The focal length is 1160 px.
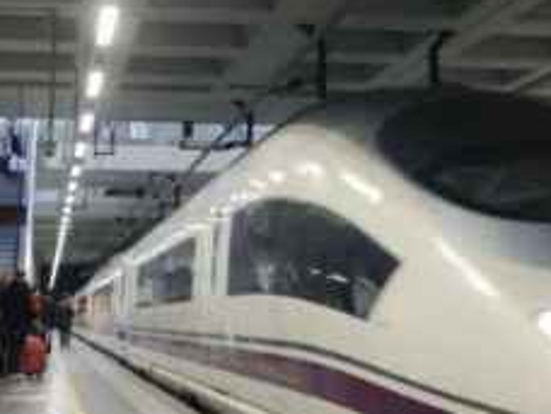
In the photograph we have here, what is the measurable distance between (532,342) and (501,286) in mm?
303

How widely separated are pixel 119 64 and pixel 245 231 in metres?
10.5

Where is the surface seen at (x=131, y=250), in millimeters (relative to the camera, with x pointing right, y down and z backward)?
(-2681, 809, -21461)

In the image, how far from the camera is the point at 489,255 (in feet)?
15.4

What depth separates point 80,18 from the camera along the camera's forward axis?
16.0m

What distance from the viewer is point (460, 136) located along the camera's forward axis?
5.61 m

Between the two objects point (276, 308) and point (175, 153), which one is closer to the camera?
point (276, 308)

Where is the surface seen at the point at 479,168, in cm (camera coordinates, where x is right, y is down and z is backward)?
(92, -18, -532)

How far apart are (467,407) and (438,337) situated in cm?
34

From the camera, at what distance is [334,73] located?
1941 cm

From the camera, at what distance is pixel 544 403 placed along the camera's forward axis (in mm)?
4221

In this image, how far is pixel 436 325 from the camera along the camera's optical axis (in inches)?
190

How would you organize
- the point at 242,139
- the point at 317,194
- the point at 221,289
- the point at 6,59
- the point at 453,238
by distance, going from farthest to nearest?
the point at 242,139 > the point at 6,59 > the point at 221,289 > the point at 317,194 > the point at 453,238

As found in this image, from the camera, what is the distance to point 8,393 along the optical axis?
12.9m

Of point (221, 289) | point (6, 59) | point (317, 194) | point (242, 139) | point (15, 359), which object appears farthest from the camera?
point (242, 139)

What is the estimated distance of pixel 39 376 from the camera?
16593 mm

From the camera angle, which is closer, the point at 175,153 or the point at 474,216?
the point at 474,216

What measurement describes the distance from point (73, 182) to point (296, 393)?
74.8 feet

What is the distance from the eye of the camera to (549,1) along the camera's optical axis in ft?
50.9

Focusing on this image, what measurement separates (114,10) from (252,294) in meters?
7.43

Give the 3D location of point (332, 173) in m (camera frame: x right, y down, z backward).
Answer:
(0.30, -0.18, -6.10)

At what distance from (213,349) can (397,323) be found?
4.48 m

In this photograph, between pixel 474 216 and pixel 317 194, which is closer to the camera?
pixel 474 216
